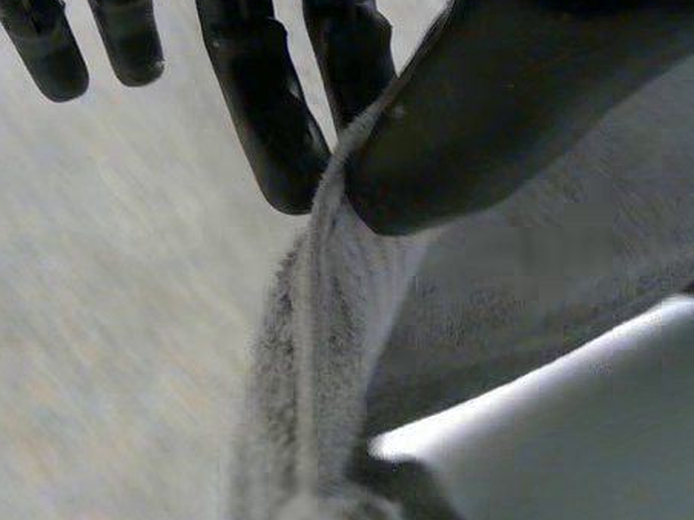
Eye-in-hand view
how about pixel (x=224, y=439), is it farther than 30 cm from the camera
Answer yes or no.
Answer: yes
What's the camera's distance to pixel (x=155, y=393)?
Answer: 57.4 cm
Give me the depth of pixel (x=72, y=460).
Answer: 53.3 cm
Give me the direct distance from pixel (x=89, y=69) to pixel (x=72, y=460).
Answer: 37.6 cm
